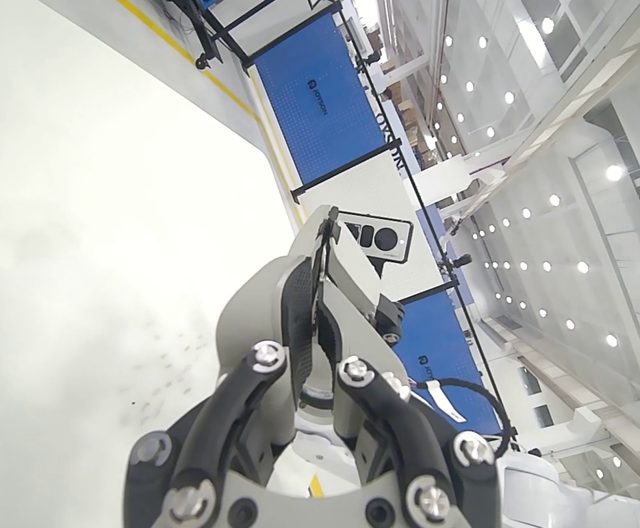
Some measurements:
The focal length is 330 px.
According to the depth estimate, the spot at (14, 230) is 20 cm from the camera.
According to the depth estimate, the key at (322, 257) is 14 cm from the camera.
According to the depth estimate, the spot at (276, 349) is 9 cm from the camera.
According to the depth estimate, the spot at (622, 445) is 434 cm from the camera.
